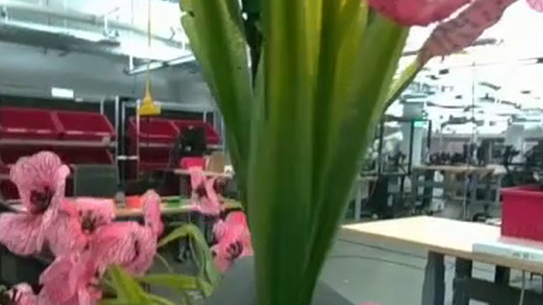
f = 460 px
### How far does point (439, 266) lie from the point of view of this shot (metres)? Just the number.
2.13

### How far does point (141, 140) lie from the point of view of this shot (metres)? Just the number.
4.58

### How far does point (243, 273) lie from the point of view of this shot (metres)? Just the number.
0.09

### How far does point (127, 139) lie from the point of view of this shot (metres)? Just the number.
4.51

### How far does point (54, 136) lie from the point of view of this shot (metres)? Just the number.
3.92

### How far does point (34, 119) lie from the point of view of this shot (metres)? Just the number.
3.88

### Depth estimate for point (100, 148), please. Report lengths in metres. Just the number.
4.14

